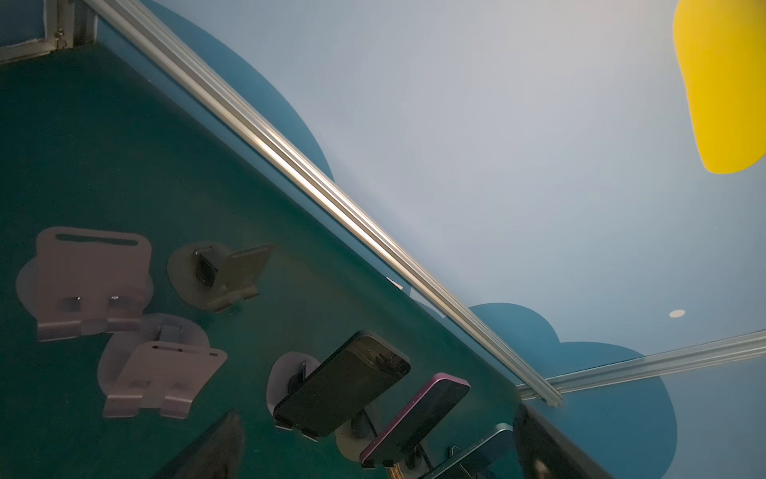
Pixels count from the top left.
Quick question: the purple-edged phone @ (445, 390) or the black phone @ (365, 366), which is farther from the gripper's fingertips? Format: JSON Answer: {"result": "purple-edged phone"}
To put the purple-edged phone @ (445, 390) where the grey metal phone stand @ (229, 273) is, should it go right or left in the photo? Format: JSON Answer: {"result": "left"}
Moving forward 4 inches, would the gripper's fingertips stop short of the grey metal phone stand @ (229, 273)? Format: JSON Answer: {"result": true}
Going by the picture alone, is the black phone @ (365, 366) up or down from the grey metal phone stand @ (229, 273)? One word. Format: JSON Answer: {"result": "down"}
